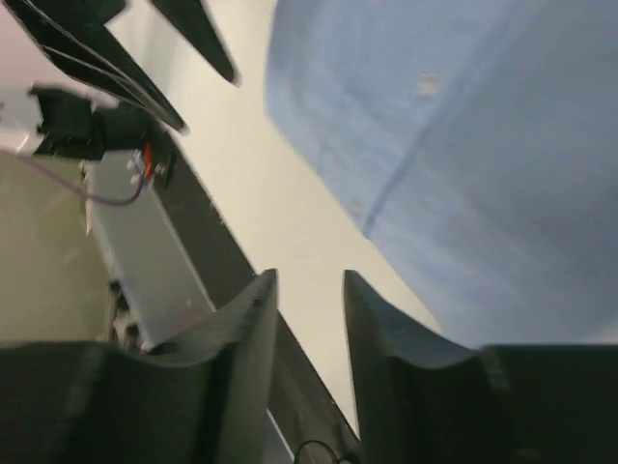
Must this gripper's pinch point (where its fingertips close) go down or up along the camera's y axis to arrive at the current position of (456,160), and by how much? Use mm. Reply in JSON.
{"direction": "up", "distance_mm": 56}

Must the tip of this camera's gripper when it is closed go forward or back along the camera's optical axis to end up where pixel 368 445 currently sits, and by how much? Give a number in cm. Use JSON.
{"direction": "back", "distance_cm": 6.3}

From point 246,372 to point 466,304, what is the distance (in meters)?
0.191

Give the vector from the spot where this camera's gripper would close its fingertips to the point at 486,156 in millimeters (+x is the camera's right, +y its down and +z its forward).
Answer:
(98, -56, 58)

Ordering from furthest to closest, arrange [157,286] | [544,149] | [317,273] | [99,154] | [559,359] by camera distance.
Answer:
[157,286]
[99,154]
[317,273]
[544,149]
[559,359]

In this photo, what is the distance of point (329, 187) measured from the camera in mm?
305

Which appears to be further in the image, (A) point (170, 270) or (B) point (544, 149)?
(A) point (170, 270)

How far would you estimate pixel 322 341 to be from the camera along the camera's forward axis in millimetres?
353

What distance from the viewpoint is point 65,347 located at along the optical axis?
1.31 inches

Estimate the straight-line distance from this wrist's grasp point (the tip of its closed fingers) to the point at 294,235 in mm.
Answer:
204

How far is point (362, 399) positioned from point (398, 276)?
0.604ft

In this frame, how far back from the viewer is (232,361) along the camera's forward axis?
2.62 inches

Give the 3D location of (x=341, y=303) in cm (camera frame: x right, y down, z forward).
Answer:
(2.6, 6.5, 32.2)

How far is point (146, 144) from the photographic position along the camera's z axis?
1.836ft

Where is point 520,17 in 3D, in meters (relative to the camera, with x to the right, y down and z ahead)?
(0.103, -0.102, 0.182)

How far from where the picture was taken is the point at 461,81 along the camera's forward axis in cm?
21.0

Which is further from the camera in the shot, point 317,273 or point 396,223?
point 317,273

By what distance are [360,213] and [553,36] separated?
0.511 feet

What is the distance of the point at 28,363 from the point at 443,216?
0.229 m

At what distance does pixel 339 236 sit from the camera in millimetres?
309

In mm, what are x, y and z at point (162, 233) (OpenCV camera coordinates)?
(-238, 10, 600)

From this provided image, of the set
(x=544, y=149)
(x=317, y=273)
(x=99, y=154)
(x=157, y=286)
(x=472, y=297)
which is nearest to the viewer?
(x=544, y=149)

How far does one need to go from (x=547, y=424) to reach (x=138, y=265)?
2.615 ft

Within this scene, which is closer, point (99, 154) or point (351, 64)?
point (351, 64)

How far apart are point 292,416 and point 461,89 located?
36.3 cm

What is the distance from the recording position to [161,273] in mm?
639

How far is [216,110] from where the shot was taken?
0.416 m
